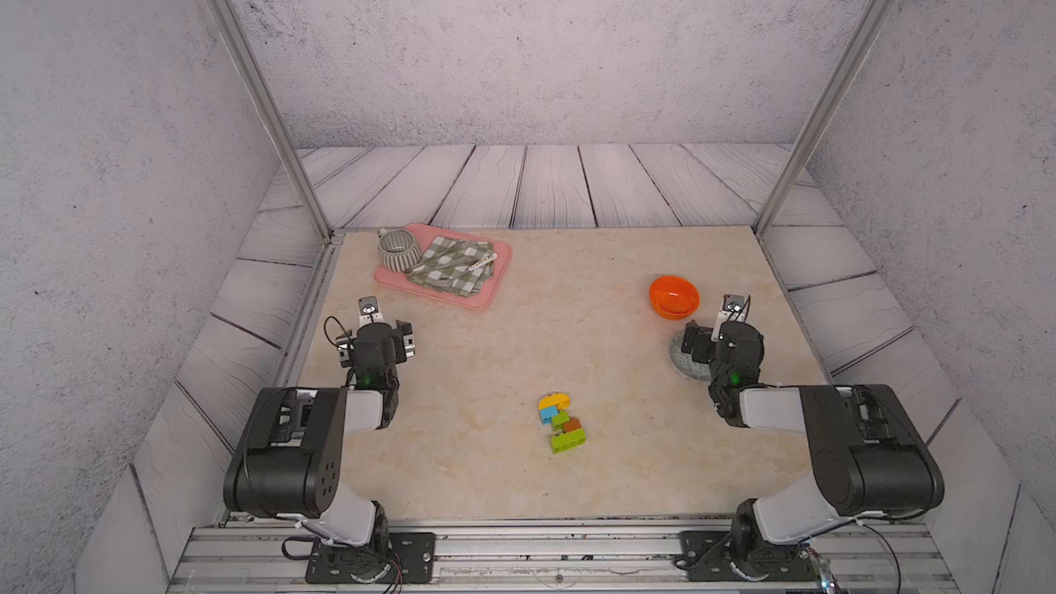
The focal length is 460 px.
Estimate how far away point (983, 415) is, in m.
0.681
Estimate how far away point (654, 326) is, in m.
1.038
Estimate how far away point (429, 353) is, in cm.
99.6
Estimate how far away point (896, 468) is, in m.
0.452
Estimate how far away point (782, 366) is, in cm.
98.4
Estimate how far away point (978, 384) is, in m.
0.684
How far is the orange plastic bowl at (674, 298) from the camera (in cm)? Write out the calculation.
Endpoints: (674, 275), (674, 320)
Real span ≈ 10.7 cm
Span in pixels = 320 - 275 = 45 px
Distance from the camera = focal length · real span / span in pixels = 460 · 10.7 / 45 = 109.4 cm
